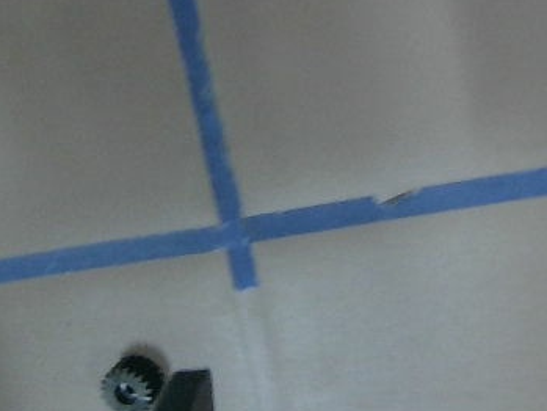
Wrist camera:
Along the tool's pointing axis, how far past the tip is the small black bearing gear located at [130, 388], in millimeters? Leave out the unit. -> 123
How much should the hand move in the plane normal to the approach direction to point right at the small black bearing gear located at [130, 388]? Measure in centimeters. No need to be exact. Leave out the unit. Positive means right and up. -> -11, -6
